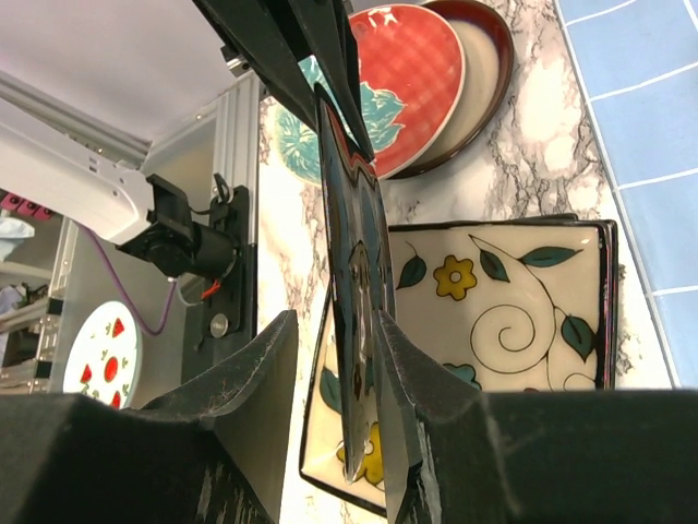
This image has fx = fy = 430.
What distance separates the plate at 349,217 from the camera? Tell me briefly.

17.7 cm from the camera.

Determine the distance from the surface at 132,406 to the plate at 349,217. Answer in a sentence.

I get 56.2 cm.

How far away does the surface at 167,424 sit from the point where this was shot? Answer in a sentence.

Its depth is about 4.6 cm.

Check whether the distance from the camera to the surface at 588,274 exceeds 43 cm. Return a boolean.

False

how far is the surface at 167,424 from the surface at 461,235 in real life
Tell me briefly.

Around 29.6 cm, point to point.

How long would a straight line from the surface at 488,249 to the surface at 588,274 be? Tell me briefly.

6.8 cm or so.

